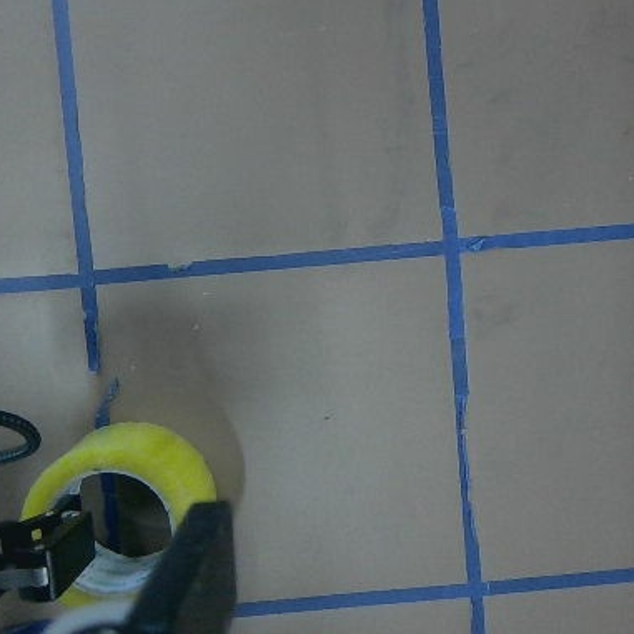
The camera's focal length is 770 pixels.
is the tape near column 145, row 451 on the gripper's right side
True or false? false
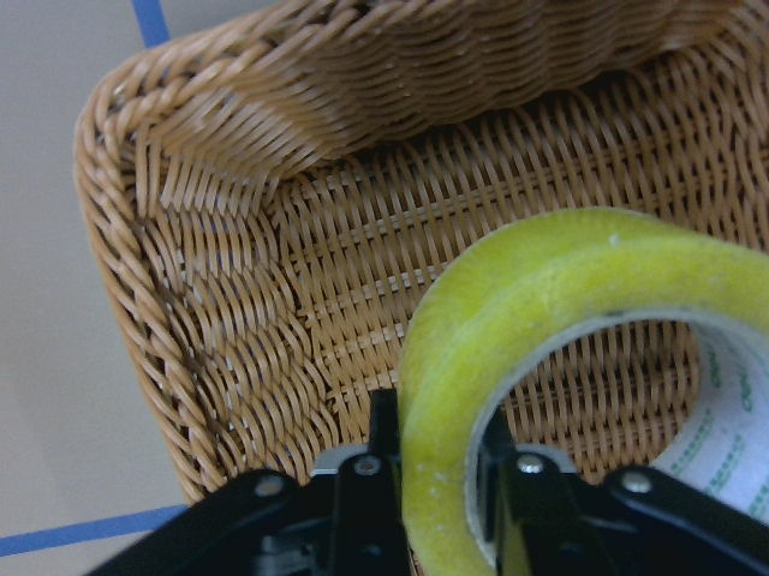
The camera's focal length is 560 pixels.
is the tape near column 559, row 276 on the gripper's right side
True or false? true
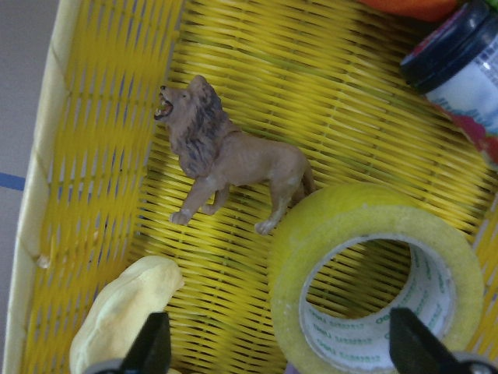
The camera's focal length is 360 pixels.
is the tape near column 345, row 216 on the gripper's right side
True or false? true
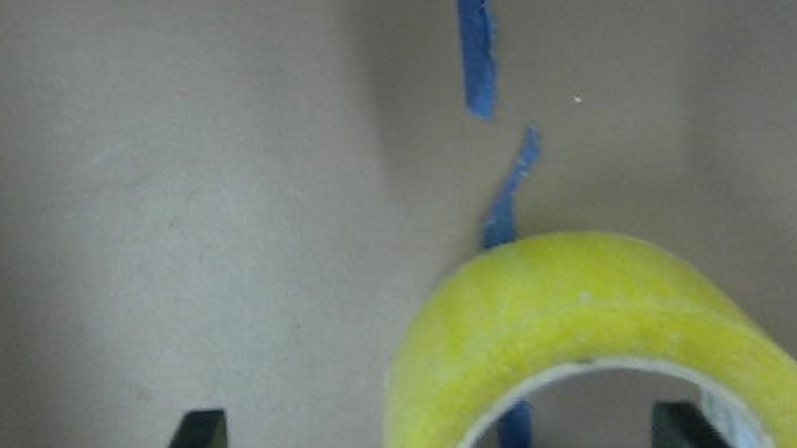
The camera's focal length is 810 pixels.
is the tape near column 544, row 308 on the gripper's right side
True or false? true
